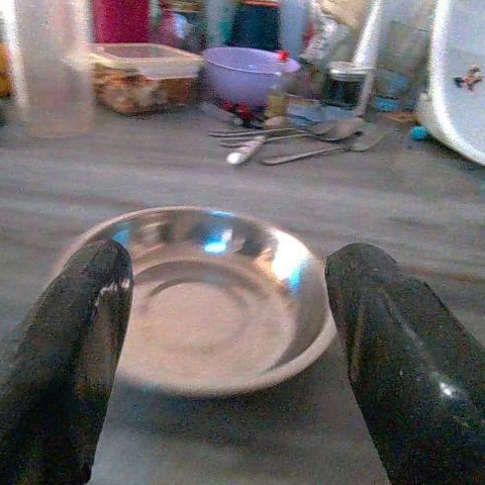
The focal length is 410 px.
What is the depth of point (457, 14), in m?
0.41
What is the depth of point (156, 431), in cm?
15.3
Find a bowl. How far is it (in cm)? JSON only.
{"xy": [236, 76], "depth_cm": 51.9}
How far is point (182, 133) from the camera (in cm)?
45.8
